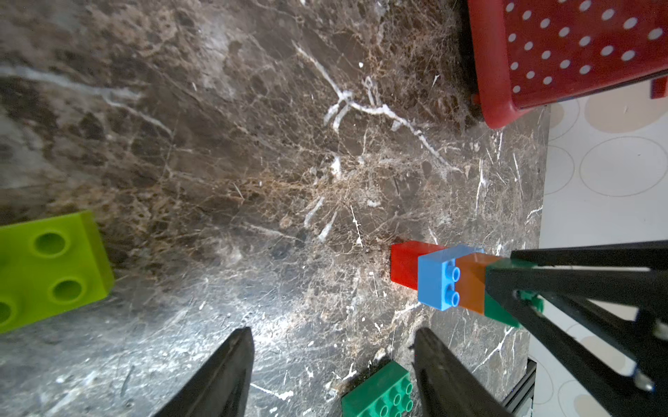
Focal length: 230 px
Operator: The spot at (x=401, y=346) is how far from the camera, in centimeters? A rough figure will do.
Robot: 23 cm or so.
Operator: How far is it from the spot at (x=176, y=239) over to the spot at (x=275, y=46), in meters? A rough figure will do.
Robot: Roughly 0.12 m.
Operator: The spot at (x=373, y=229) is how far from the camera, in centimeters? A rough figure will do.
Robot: About 20 cm from the camera.
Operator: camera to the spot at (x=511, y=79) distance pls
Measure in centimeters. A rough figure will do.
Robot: Somewhere near 24 cm.
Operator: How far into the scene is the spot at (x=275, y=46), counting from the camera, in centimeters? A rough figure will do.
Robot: It's about 14 cm away.
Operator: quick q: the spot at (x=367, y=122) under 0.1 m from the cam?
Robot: nope
